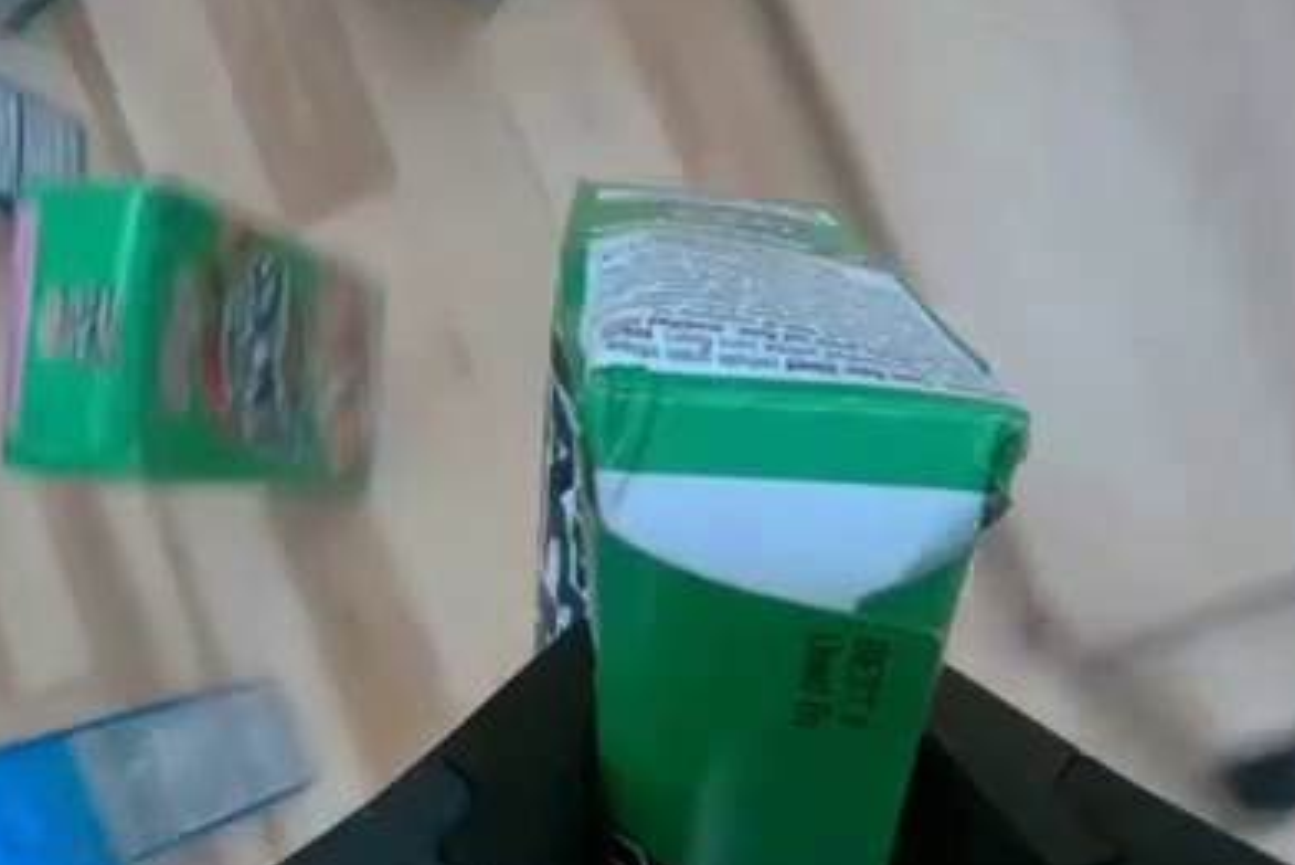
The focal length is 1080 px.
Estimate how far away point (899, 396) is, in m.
0.068
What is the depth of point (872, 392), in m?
0.068
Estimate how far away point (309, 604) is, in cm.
37.2
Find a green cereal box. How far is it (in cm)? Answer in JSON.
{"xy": [193, 326], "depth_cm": 27.1}
